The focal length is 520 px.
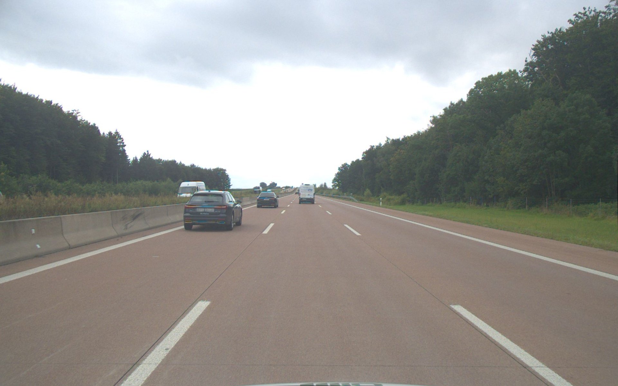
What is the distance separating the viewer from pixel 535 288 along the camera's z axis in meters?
8.67

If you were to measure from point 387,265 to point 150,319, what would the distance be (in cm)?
603

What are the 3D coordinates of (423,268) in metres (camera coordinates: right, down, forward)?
(2.25, 1.54, 10.67)

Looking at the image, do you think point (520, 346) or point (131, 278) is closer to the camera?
point (520, 346)

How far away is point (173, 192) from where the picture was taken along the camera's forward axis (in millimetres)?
27297

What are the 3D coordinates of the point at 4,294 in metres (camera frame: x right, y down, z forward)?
(-4.43, 1.43, 7.44)

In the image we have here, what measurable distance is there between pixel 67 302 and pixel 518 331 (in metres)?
5.80

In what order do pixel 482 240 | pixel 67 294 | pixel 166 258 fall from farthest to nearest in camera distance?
pixel 482 240
pixel 166 258
pixel 67 294

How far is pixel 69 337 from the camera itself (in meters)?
5.37

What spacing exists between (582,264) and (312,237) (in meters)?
8.71

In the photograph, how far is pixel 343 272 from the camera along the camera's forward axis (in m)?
10.0

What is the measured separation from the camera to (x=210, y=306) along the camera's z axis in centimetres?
700

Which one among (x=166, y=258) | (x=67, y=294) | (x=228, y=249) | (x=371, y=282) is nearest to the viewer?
(x=67, y=294)

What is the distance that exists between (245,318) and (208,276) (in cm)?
318

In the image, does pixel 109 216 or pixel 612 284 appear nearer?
pixel 612 284

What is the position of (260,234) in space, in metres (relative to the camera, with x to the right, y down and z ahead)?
(-1.92, 1.53, 18.67)

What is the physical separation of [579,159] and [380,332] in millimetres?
62762

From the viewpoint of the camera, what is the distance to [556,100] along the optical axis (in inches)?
3018

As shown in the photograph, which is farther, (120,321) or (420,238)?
(420,238)

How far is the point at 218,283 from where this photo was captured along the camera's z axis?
8.70m

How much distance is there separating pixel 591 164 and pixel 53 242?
61274mm

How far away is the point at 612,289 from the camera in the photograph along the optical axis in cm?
873

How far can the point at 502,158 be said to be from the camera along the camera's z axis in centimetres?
7013
